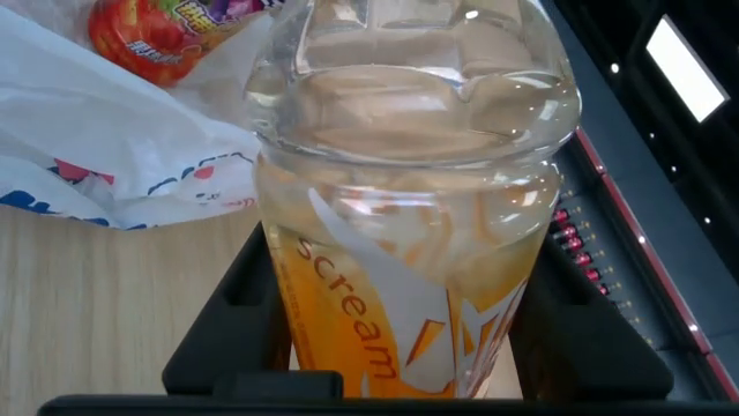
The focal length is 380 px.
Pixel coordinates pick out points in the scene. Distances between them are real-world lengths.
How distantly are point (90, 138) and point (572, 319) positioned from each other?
17.5 cm

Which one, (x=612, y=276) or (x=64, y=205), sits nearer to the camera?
(x=64, y=205)

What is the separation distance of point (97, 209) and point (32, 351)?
56 millimetres

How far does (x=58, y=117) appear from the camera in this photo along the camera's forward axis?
13.8cm

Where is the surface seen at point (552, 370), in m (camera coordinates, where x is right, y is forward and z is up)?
(0.035, 0.071, -0.030)

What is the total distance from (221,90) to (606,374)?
0.312m

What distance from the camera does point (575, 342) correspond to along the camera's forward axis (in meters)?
0.068

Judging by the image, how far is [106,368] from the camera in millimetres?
161

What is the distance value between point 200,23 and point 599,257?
1725 millimetres

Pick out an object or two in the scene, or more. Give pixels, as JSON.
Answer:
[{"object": "bottle", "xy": [417, 220]}]

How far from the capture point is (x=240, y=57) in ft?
0.988

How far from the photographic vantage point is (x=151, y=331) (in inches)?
7.34

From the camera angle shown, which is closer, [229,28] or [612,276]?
[229,28]

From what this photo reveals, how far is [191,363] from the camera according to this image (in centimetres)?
6.6

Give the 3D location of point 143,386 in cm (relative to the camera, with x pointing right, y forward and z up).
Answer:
(-10.3, 17.2, -8.0)

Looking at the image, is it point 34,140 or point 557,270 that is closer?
point 557,270

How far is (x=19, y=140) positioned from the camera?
0.133 m

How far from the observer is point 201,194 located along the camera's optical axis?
0.646ft
